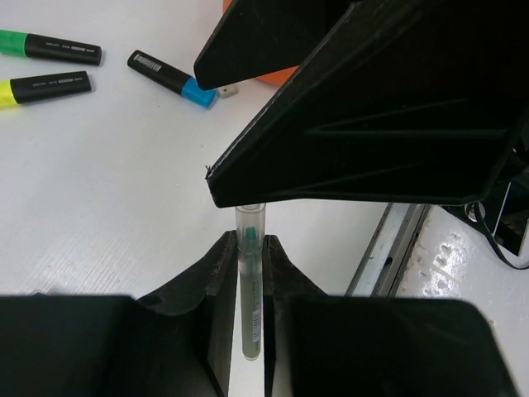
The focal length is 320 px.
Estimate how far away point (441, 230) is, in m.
0.390
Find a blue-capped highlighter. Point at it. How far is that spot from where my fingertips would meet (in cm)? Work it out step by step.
Where the fingertips would meet: pixel (249, 240), depth ≈ 14.9 cm
Blue-capped highlighter: pixel (168, 76), depth ≈ 36.4 cm
Ahead = object depth - fingertip depth = 36.4 - 14.9 = 21.5 cm
Right of the fingertips ≈ -10.0 cm
Down from the fingertips ≈ -16.1 cm
Straight-line distance = sqrt(ahead^2 + right^2 + down^2) = sqrt(21.5^2 + (-10.0)^2 + (-16.1)^2) = 28.7 cm
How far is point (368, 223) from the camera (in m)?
0.376
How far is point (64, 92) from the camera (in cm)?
34.3
